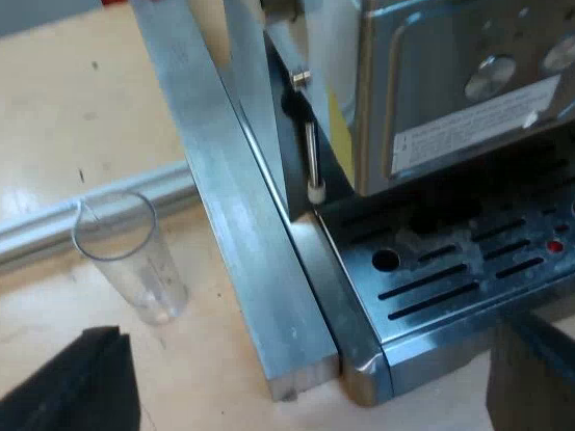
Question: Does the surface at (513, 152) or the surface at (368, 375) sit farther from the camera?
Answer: The surface at (513, 152).

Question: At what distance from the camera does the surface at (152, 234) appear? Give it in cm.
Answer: 39.7 cm.

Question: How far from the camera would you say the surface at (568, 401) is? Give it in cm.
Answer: 9.1 cm.

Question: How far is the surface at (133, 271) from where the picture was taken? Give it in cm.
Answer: 40.8 cm.

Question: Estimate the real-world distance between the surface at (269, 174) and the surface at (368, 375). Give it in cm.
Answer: 17.1 cm.

